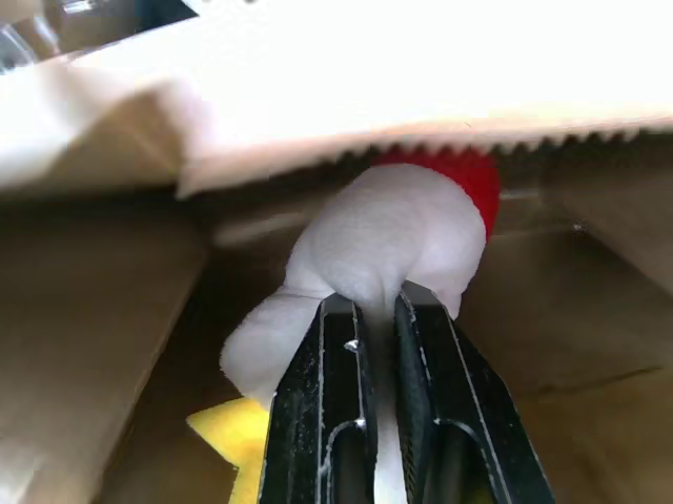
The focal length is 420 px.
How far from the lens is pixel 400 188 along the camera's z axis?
10.8 centimetres

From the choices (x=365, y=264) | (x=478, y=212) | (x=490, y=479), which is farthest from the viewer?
(x=478, y=212)

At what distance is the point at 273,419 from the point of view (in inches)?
2.48

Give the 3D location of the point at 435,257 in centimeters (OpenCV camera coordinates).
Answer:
(2.6, 0.1, 10.0)

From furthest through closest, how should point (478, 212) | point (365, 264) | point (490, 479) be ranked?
point (478, 212)
point (365, 264)
point (490, 479)

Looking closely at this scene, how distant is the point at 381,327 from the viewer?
8.5 cm

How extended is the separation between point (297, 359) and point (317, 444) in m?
0.016

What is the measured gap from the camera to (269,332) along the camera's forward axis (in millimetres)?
96

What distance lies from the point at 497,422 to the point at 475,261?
0.061 m

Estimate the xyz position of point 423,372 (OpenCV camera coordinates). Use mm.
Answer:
(15, 19, 67)

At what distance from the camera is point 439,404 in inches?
2.42

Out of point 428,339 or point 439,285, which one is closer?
point 428,339

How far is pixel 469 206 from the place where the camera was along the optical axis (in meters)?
0.117

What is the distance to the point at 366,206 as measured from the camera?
0.333 feet

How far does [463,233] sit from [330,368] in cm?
5.8

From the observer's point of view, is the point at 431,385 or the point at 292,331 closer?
the point at 431,385

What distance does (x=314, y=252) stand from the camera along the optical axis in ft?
0.329

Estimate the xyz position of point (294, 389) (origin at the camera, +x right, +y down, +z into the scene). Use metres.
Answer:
(-0.006, 0.022, 0.066)

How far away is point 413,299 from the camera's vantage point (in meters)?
0.083

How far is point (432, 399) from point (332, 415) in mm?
15

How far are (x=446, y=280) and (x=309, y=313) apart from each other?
3.6 centimetres
